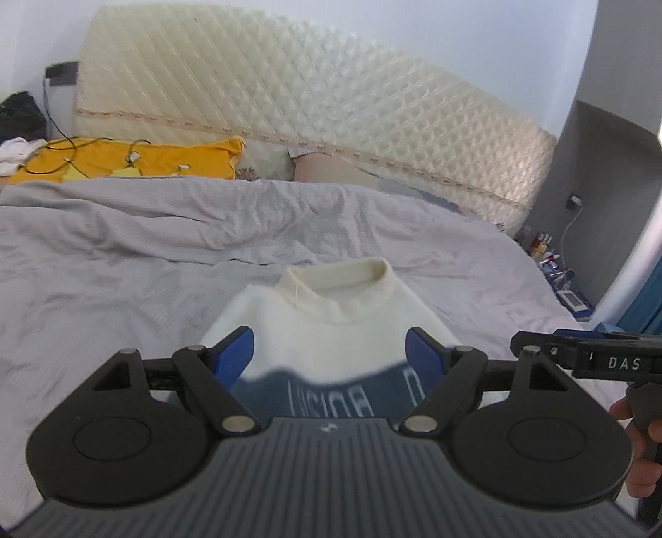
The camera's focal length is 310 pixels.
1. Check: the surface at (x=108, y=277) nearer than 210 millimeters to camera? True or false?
false
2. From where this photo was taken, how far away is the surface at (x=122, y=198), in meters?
Close to 0.467 meters.
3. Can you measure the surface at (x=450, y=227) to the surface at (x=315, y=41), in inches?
~24.3 inches
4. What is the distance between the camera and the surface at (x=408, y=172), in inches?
36.8 inches.
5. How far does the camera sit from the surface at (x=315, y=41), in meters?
The camera is 0.688 meters from the surface at (x=315, y=41).
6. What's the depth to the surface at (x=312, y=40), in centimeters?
Around 68.4 centimeters.
